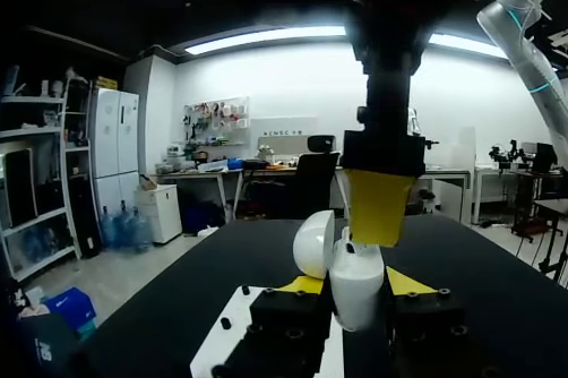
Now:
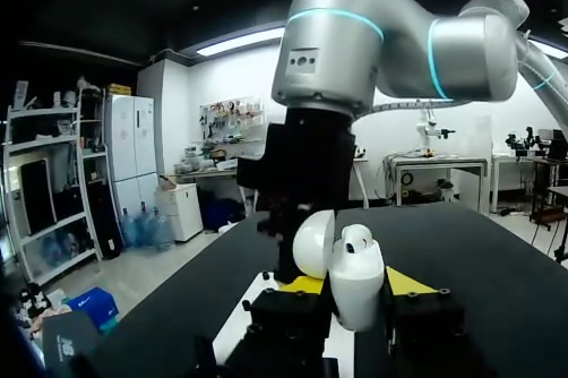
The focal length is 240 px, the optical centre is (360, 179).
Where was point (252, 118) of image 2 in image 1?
[236, 121]
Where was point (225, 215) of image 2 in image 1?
[205, 219]
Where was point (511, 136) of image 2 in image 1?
[495, 148]
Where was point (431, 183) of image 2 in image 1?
[413, 194]
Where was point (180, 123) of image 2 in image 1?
[164, 122]
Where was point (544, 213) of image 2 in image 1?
[527, 225]
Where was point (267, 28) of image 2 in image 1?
[259, 30]
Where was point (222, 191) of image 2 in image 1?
[202, 194]
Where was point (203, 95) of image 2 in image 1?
[188, 94]
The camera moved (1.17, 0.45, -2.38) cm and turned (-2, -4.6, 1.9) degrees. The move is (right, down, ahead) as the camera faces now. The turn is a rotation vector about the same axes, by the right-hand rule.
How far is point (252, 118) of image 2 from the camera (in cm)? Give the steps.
In image 1: (236, 121)
Lens distortion: too large to triangulate
Depth ≈ 303.3 cm
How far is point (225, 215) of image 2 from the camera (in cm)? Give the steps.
In image 1: (205, 219)
Lens distortion: too large to triangulate
Depth ≈ 253.1 cm
